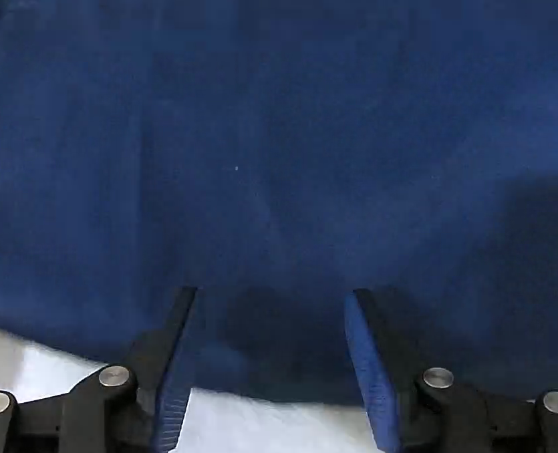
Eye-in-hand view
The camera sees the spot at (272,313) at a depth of 0.137 metres.
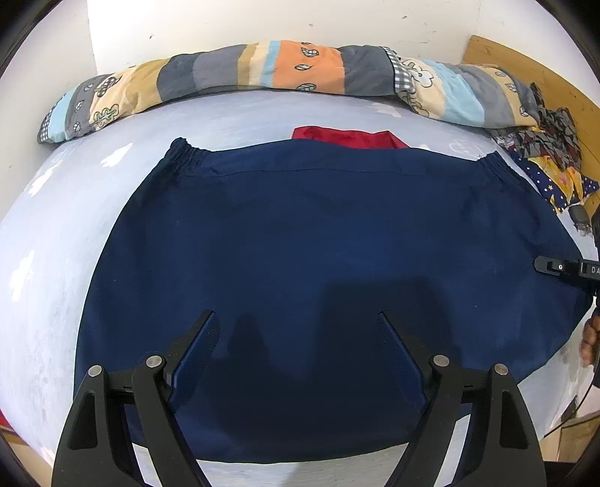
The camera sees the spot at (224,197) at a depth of 0.213 metres.
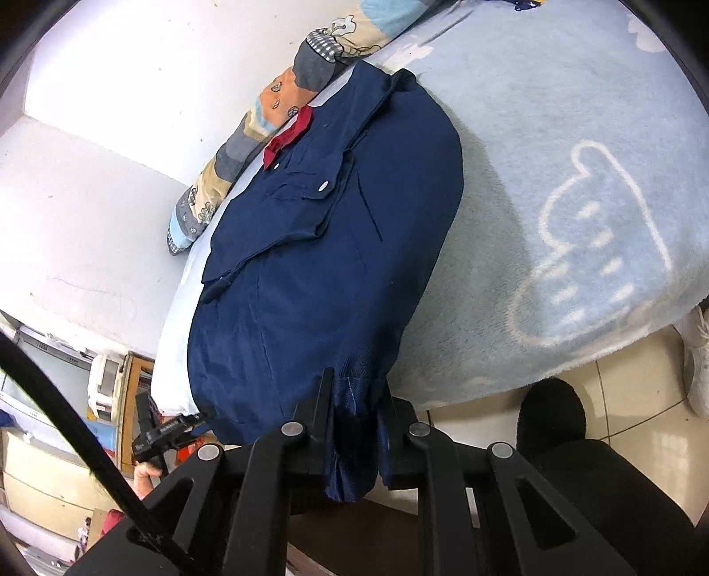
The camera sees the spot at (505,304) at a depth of 0.126 metres.
